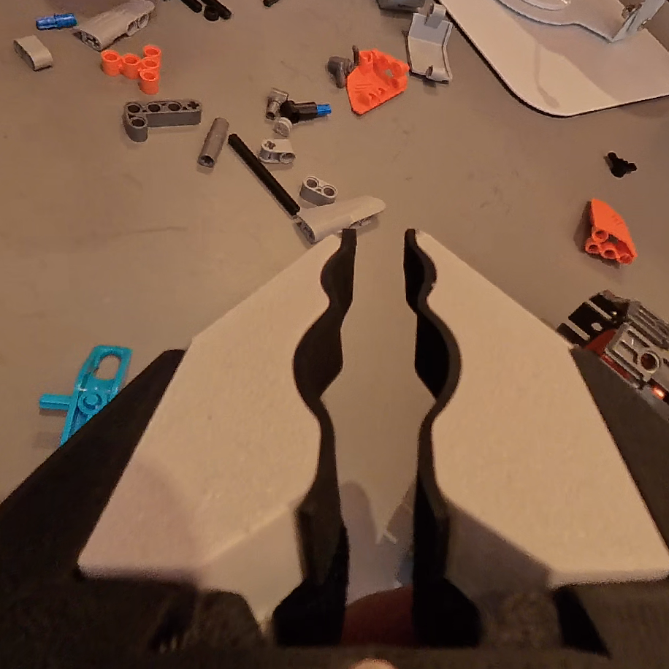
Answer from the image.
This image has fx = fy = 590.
Q: distance the point at (640, 339) and the point at (130, 221)
(in meters)
A: The 3D distance between the point at (640, 339) and the point at (130, 221) comes to 0.182 m.
Q: How far back from the lens is the point at (503, 98)? (in meters)
A: In this image, the depth of the point at (503, 98) is roughly 0.324 m.
Q: Which of the point at (130, 221) and the point at (640, 339) is at the greater distance from the camera?
A: Out of the point at (130, 221) and the point at (640, 339), the one further from the camera is the point at (130, 221).
Q: Assess if the point at (546, 28) is at a larger distance from the camera than the point at (374, 289). (yes/no)
A: Yes.
